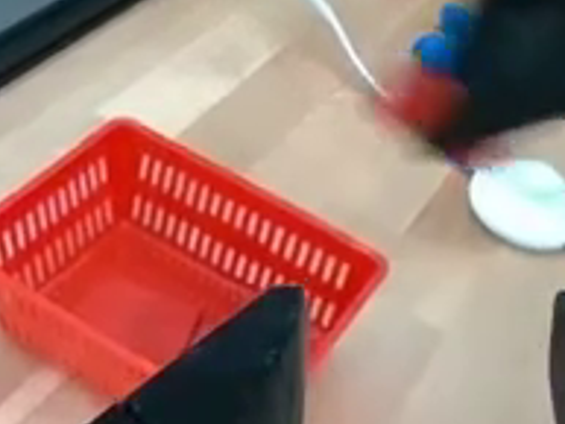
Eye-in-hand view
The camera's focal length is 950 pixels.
How far away does point (349, 33) sit from the point where this was shot in cm?
Answer:
66.9
What's the z-distance of point (551, 267) from the camera in cm?
Answer:
53.2
Which sits closer to the camera, point (384, 217) or point (100, 285), in this frame?
Answer:
point (100, 285)
I'm checking: point (285, 399) further than 4 cm from the camera?
Answer:
Yes
the camera and point (215, 296) less than 20 cm apart?
Answer:
No
